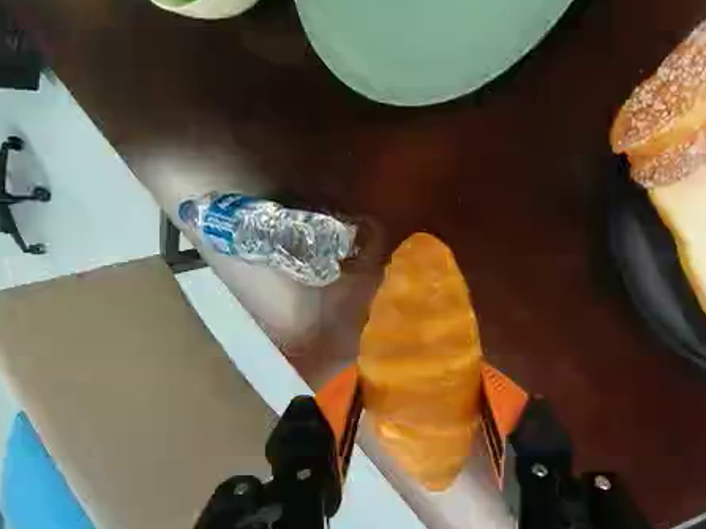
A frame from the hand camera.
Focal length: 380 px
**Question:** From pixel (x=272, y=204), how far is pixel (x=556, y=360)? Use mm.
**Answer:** ~286 mm

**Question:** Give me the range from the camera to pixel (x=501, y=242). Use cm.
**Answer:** ~28.8 cm

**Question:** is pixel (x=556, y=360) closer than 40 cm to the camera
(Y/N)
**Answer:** Y

